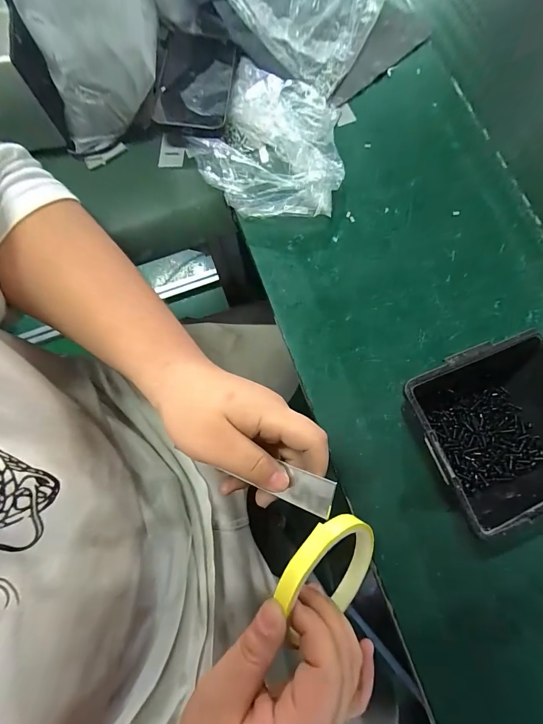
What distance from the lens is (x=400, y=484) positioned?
10.60 inches

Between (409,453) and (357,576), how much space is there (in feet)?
0.36

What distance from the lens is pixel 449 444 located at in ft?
0.86

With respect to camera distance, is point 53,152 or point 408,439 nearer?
point 408,439

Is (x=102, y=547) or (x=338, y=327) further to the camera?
(x=338, y=327)

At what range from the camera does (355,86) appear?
39.8cm

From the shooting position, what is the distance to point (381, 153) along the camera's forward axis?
373mm

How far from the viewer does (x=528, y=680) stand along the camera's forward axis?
222 millimetres

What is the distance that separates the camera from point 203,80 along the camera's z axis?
1.552 ft

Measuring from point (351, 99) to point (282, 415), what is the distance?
37.4 cm

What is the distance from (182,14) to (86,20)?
159 mm

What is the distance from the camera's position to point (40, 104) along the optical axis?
33.8cm

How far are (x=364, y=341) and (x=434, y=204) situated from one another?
0.542ft

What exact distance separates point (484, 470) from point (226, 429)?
218 millimetres

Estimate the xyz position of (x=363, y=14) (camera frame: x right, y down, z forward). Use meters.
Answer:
(0.106, -0.388, 0.412)

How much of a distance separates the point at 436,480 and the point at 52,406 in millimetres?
313

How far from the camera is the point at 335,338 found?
1.013 ft

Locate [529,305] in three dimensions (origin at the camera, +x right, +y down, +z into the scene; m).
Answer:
(0.248, -0.050, 0.309)

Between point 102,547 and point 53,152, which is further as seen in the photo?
point 53,152

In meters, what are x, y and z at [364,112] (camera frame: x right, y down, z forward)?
(0.105, -0.271, 0.391)

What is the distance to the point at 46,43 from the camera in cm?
32.0
